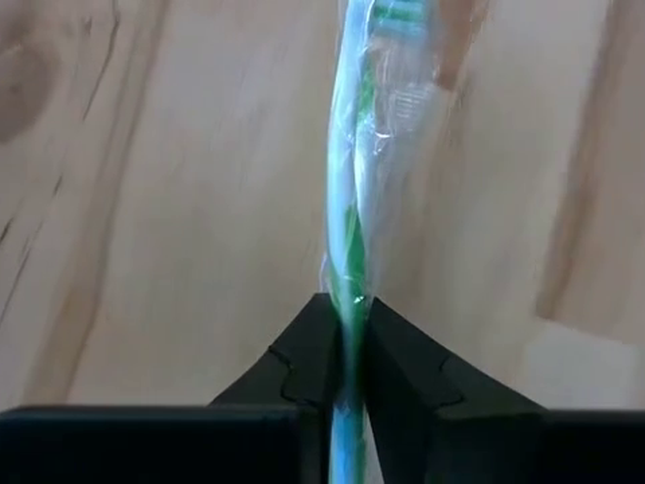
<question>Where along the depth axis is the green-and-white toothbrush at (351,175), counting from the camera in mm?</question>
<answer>115 mm</answer>
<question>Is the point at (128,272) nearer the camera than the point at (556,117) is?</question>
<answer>yes</answer>
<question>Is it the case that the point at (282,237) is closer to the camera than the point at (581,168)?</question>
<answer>yes</answer>
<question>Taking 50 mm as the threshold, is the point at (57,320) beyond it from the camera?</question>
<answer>yes</answer>
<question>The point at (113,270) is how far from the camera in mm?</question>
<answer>106 mm</answer>
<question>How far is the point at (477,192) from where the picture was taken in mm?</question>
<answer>132 mm</answer>
